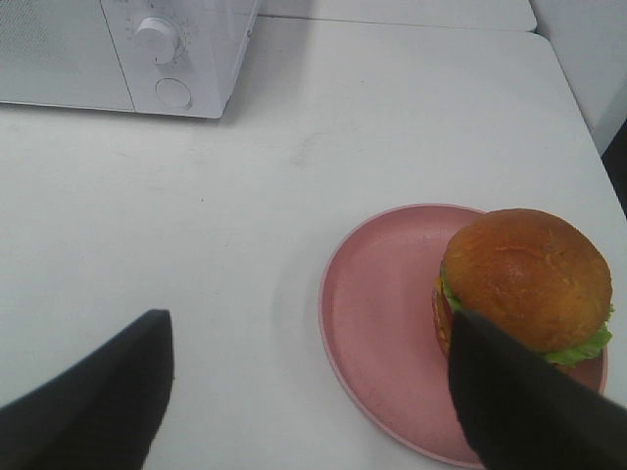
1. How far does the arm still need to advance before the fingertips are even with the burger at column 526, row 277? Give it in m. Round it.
The burger at column 526, row 277: 0.16m.
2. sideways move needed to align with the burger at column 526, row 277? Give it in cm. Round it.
Best guess: 13cm to the right.
